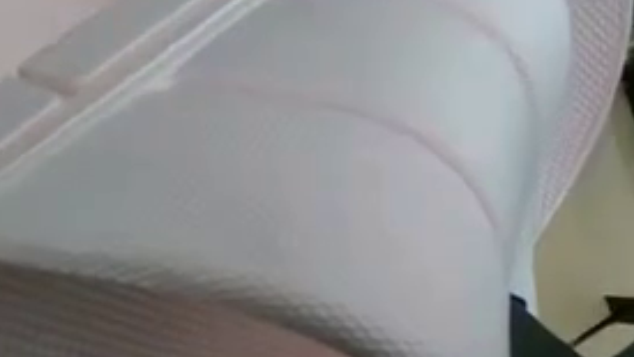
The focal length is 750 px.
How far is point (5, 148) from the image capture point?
87 mm

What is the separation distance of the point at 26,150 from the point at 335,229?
3.6 cm

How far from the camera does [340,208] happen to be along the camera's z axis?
0.080 meters

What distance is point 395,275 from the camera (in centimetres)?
7.5

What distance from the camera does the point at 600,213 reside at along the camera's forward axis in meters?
0.451

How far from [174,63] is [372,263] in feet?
0.128

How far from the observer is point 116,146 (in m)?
0.086

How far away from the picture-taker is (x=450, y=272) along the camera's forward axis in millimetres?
79

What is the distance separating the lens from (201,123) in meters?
0.088

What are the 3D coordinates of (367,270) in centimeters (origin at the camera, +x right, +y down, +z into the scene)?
(0.5, 0.9, 7.4)

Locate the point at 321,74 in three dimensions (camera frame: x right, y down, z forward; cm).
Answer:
(0.1, -1.3, 9.4)

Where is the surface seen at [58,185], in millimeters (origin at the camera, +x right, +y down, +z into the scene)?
(-27, 1, 83)

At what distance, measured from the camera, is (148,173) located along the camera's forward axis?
0.083 m

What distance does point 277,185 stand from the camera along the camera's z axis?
8.1cm
